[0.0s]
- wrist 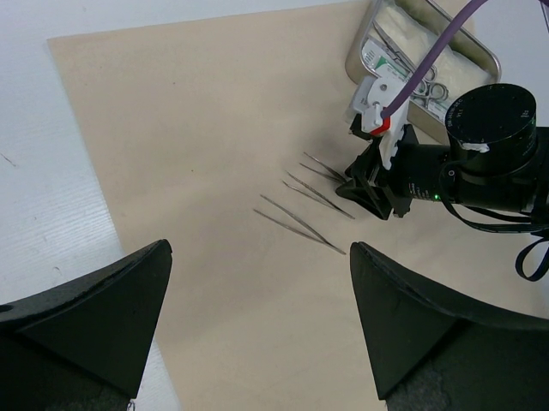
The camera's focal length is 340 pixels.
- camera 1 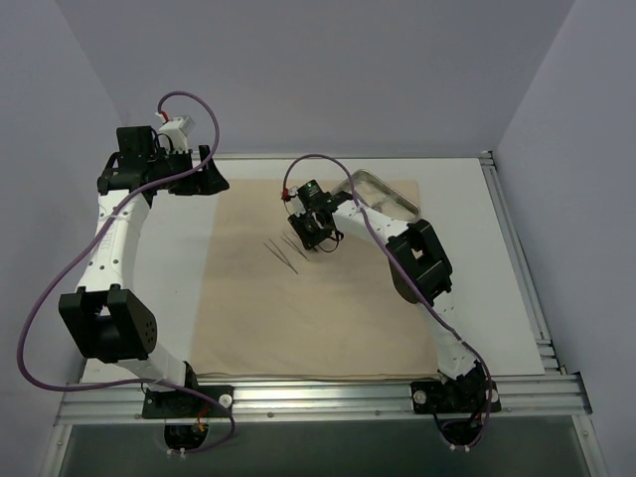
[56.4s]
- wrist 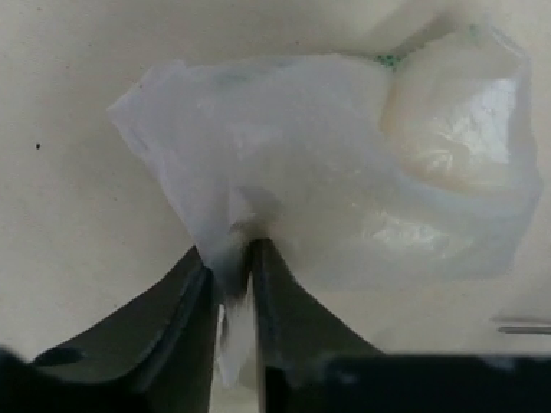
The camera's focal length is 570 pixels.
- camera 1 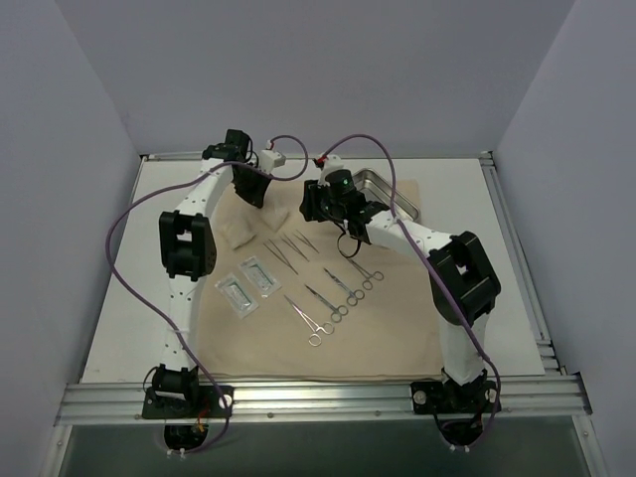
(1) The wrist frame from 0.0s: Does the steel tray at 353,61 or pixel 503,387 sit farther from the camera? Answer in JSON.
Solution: {"result": "steel tray at 353,61"}
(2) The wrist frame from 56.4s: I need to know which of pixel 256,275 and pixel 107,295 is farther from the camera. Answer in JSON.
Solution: {"result": "pixel 107,295"}
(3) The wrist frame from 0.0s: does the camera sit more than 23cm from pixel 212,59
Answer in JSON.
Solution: {"result": true}
